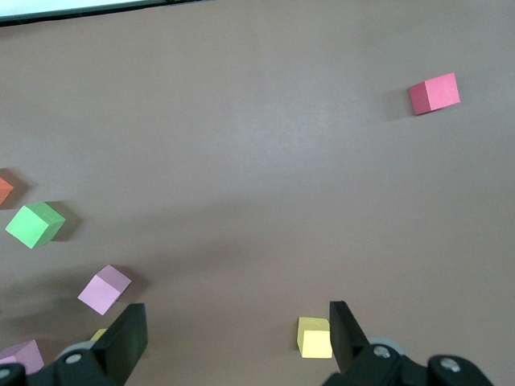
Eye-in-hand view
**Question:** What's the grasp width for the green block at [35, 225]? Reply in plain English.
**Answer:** I'd estimate 8.0 cm.

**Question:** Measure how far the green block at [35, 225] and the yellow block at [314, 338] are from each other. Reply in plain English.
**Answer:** 58.8 cm or so.

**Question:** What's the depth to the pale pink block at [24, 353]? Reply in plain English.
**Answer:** Somewhere near 63.3 cm.

